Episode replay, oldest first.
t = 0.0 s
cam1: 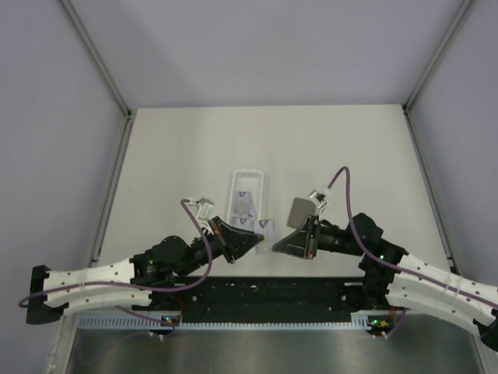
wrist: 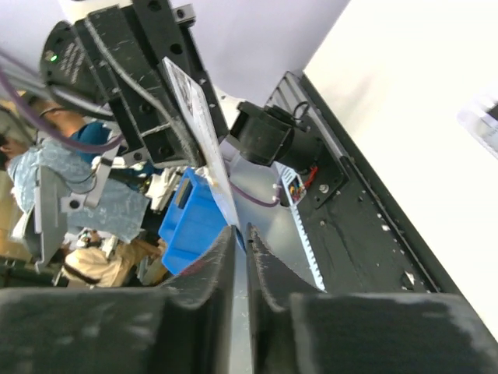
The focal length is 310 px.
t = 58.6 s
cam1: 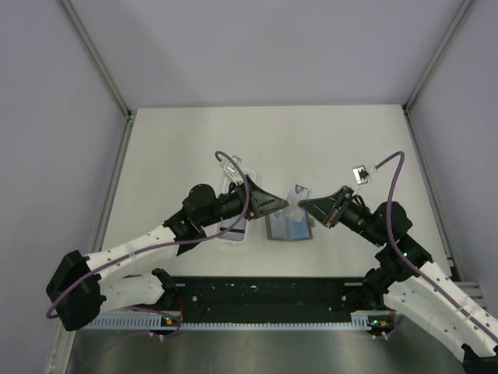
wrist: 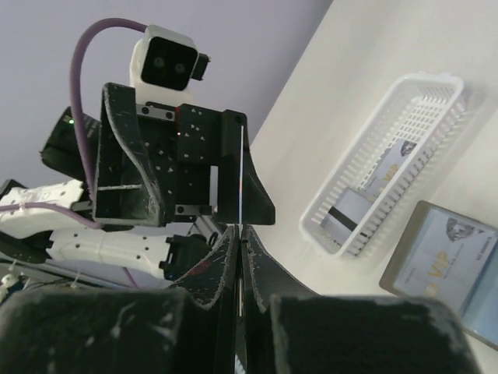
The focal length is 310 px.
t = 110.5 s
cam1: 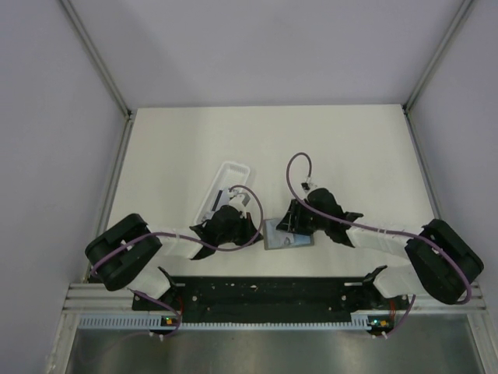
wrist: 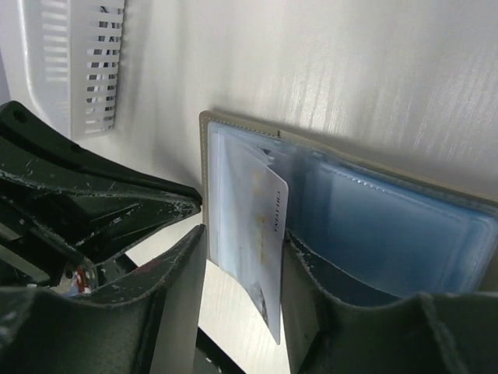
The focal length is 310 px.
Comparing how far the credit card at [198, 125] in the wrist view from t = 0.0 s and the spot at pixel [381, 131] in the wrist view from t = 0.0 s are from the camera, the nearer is the credit card at [198, 125] in the wrist view from t = 0.0 s.
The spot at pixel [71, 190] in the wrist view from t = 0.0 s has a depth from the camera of 73.1 cm.
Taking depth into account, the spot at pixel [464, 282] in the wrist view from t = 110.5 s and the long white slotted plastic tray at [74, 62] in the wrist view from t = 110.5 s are 24.9 cm apart.
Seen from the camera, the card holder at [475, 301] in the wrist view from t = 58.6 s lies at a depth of 27.6 cm.
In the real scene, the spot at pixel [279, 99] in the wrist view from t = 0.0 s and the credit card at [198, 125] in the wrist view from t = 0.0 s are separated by 60.7 cm, point to point.
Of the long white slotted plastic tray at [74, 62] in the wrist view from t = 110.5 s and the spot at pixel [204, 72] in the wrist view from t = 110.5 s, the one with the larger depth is the long white slotted plastic tray at [74, 62] in the wrist view from t = 110.5 s.
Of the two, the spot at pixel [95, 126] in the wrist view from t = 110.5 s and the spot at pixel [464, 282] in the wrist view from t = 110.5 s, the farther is the spot at pixel [95, 126] in the wrist view from t = 110.5 s.
